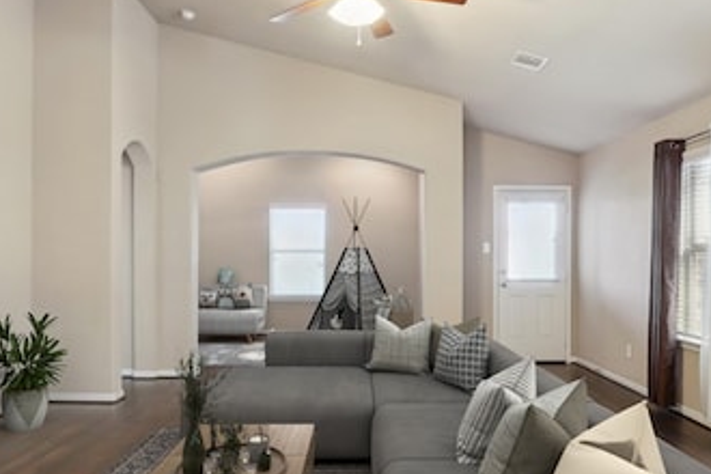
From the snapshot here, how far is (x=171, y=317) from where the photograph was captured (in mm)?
6152

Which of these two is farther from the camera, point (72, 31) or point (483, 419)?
point (72, 31)

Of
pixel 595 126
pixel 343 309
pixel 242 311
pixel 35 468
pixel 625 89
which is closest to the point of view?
pixel 35 468

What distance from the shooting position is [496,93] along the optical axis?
5.87 m

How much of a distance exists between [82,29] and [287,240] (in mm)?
4670

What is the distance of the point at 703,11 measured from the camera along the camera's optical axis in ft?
11.2

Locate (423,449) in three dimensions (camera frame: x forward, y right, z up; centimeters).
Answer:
(253, 28, -89)

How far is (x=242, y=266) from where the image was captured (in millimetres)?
9364

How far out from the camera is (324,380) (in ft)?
12.8

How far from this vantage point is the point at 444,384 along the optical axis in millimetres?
3867

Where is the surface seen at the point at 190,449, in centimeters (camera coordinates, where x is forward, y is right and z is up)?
(235, -64, -83)

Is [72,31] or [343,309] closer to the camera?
[72,31]

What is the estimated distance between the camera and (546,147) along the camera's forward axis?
739 cm

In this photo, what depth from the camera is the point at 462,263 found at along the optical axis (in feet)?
21.4

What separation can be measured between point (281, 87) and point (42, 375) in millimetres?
3587

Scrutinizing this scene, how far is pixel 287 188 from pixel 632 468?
8174 millimetres

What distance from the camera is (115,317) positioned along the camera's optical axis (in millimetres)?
5223

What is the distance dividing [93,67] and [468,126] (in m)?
4.22

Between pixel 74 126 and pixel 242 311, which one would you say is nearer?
pixel 74 126

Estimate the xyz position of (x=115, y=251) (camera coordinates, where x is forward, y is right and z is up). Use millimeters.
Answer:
(5315, -2096, -128)

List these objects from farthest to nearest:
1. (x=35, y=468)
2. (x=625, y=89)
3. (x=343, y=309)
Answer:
1. (x=343, y=309)
2. (x=625, y=89)
3. (x=35, y=468)

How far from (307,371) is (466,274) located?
3.62 m

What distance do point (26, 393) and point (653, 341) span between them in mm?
4920
